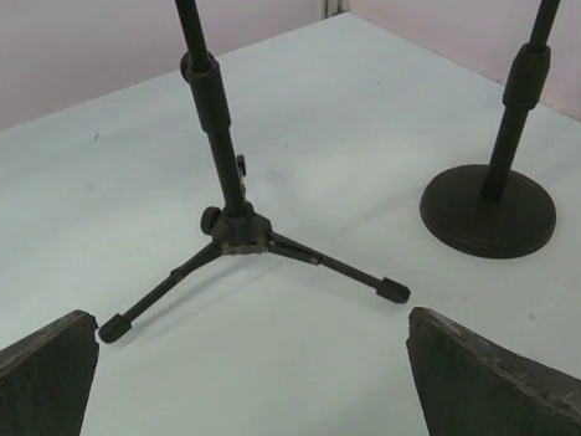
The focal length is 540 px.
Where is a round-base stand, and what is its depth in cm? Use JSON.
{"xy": [502, 229], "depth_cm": 43.3}
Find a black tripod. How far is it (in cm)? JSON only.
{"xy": [238, 231], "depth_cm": 37.9}
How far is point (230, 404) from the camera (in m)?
0.357
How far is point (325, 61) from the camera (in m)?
0.684
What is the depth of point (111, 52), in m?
0.700
